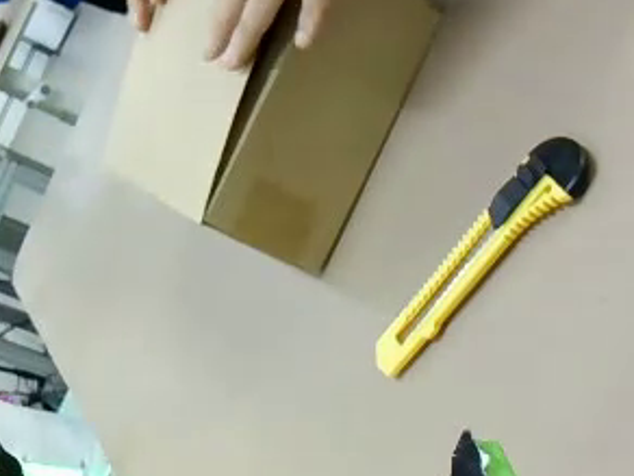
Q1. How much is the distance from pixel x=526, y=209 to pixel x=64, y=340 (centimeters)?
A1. about 61.1 cm

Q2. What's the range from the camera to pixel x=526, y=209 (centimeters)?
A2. about 35.8 cm

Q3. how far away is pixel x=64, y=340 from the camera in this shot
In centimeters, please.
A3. about 82.7 cm

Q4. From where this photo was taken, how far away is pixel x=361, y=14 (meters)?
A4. about 0.455 m

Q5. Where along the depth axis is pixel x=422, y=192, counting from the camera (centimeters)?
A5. about 44.1 cm

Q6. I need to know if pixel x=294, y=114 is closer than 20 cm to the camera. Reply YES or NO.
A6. NO

